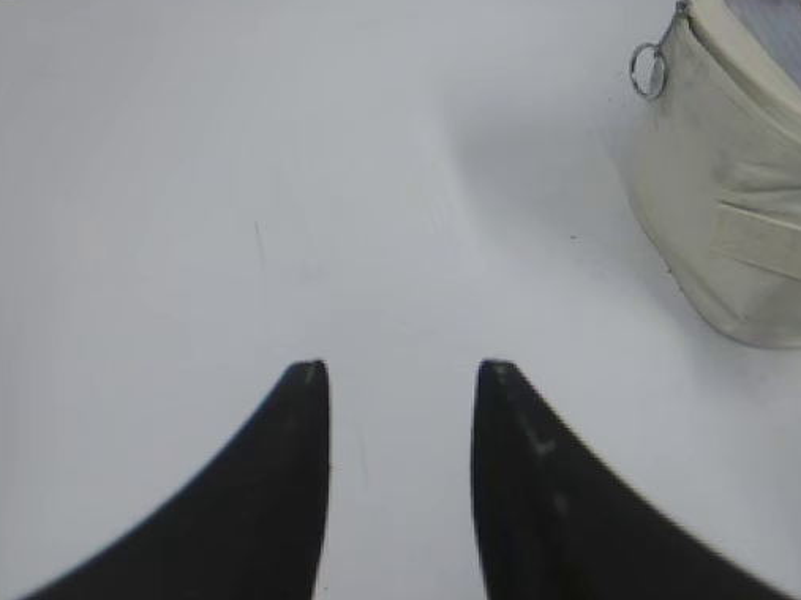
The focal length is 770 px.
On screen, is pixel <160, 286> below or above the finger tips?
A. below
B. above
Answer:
B
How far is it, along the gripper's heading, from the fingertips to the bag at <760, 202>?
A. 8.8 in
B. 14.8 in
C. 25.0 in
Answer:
A
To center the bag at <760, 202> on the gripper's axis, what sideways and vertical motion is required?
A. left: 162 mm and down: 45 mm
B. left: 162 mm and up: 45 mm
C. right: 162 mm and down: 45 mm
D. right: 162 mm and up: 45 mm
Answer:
C
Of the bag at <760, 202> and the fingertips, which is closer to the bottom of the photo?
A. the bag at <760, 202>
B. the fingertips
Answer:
B
